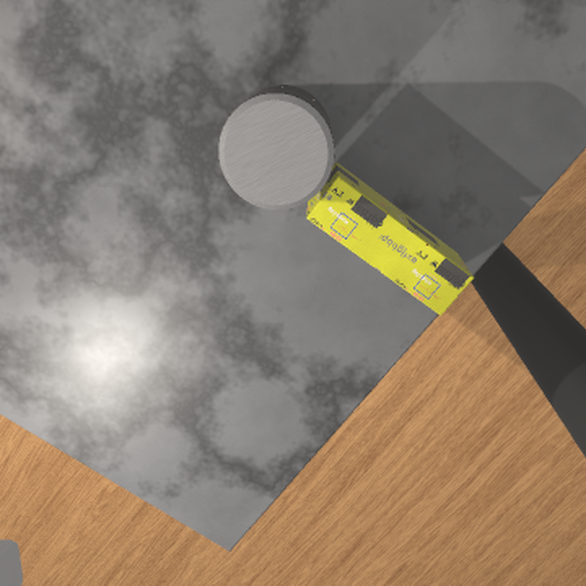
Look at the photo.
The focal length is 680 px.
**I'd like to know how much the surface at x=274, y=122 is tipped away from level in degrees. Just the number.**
0

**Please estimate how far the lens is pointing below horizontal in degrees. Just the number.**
70

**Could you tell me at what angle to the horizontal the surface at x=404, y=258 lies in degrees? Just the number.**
0

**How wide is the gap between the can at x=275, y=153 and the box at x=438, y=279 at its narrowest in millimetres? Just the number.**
9

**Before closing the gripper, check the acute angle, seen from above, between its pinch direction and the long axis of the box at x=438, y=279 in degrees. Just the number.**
37

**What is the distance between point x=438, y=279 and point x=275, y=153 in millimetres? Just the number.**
158

